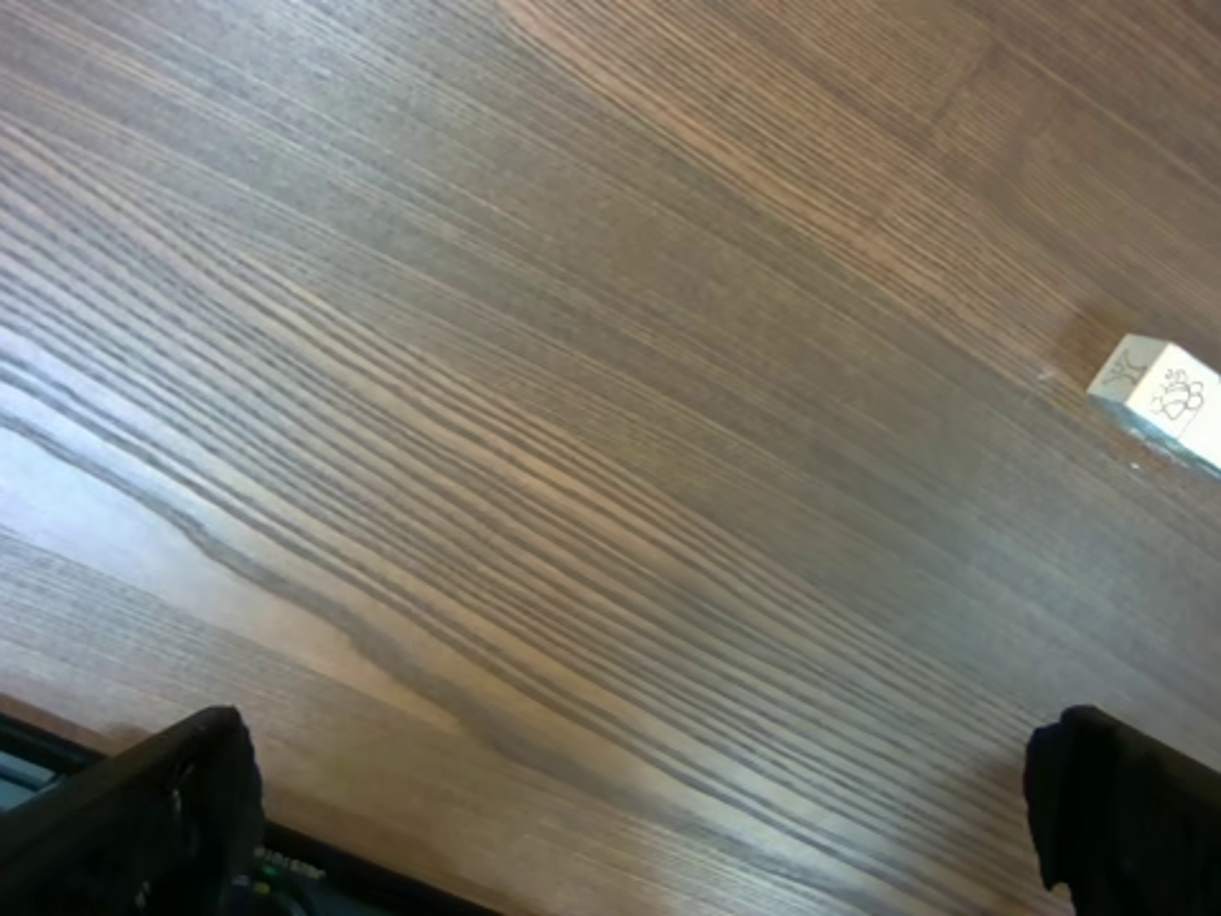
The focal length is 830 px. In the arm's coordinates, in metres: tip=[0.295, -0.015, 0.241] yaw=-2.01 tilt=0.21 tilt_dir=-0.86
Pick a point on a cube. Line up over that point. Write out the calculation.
Cube: at (1179, 405)
Where the gripper would land: (600, 383)
Gap right in the image: about 0.235 m
Gap up in the image: about -0.006 m
Image right, in the arm's axes = (cos(yaw), sin(yaw)) = (cos(-2.01), sin(-2.01)) = (-0.425, -0.905)
Image up, in the arm's axes = (-sin(yaw), cos(yaw)) = (0.905, -0.425)
Move = gap right * image right + gap up * image up = 0.235 * (-0.425, -0.905) + (-0.006) * (0.905, -0.425) = (-0.105, -0.210) m
Target = tip + move = (0.295, -0.015) + (-0.105, -0.210) = (0.190, -0.225) m
Distance to move = sqrt((-0.105)^2 + (-0.210)^2) = 0.235 m
Lined up already (within 0.02 m)? 0.235 >= 0.02, so no
